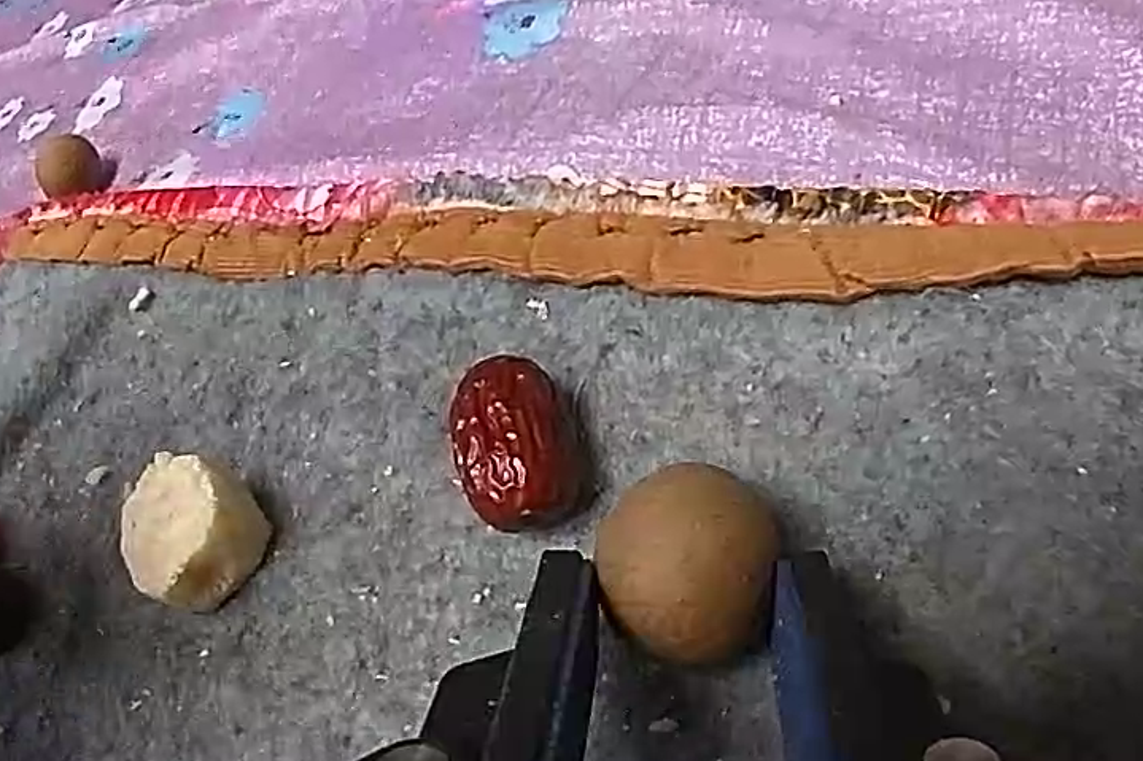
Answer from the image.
Would you mind estimating how wide the small brown round nut-like fruit at pixel (690, 545) is?
Answer:
2 cm.
Work out how far the small brown round nut-like fruit at pixel (690, 545) is from the camera's viewpoint.
[A] 20 cm [B] 11 cm [C] 6 cm
Answer:
B
